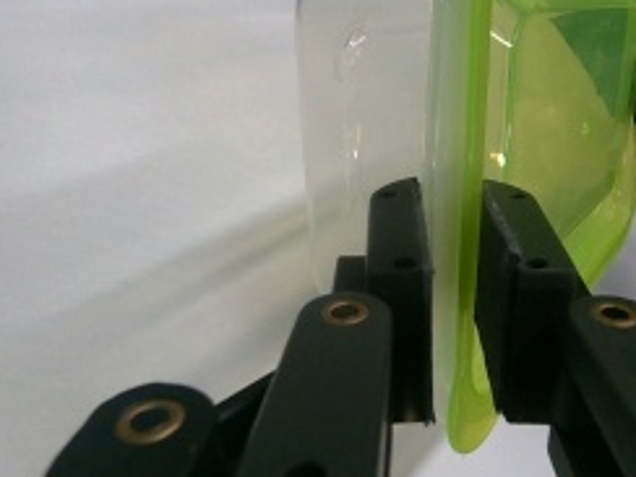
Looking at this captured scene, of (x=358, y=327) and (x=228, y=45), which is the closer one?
(x=358, y=327)

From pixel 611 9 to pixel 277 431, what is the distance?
18.3 cm

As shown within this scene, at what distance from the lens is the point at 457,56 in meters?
0.09

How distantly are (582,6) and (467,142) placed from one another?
0.11 meters

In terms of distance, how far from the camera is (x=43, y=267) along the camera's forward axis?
0.16 m

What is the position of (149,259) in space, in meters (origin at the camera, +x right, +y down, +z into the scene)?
(-0.048, 0.006, 0.173)

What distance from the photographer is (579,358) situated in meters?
0.07

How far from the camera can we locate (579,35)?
6.85 inches

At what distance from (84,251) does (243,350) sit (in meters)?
0.05

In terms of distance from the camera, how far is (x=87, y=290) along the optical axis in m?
0.16

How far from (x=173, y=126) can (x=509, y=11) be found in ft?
0.38

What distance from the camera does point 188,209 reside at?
0.617 feet

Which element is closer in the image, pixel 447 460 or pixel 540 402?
pixel 540 402

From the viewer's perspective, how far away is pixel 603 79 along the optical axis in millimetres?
183

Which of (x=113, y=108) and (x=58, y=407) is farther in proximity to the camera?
(x=113, y=108)

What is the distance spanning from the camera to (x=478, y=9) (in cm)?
9.2

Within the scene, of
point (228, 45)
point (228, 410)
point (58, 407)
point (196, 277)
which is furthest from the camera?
point (228, 45)

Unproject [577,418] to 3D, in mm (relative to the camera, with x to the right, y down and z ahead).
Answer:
(35, 24, 72)

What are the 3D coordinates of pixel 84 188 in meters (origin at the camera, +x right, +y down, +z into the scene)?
(-0.065, -0.014, 0.173)

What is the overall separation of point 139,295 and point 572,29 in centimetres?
15.5

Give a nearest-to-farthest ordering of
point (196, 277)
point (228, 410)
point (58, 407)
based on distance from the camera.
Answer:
point (228, 410)
point (58, 407)
point (196, 277)

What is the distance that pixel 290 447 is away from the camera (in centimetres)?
5.4

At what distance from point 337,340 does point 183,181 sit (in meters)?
0.13
